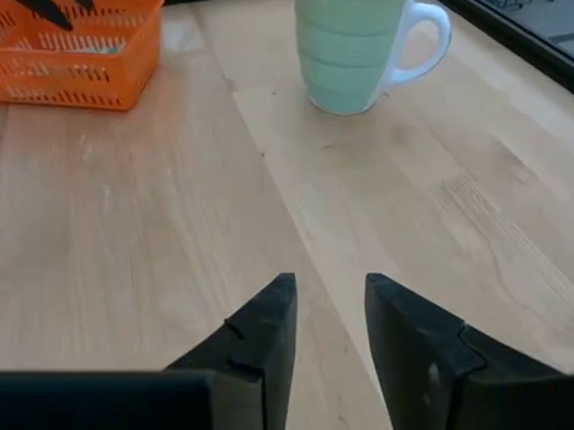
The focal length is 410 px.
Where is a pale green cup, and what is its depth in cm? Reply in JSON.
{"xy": [353, 28], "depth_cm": 27.5}
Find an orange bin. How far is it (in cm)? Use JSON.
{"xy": [33, 63], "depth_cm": 30.8}
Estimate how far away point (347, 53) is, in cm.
29.0
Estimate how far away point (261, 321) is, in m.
0.075
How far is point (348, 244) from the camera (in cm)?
25.6
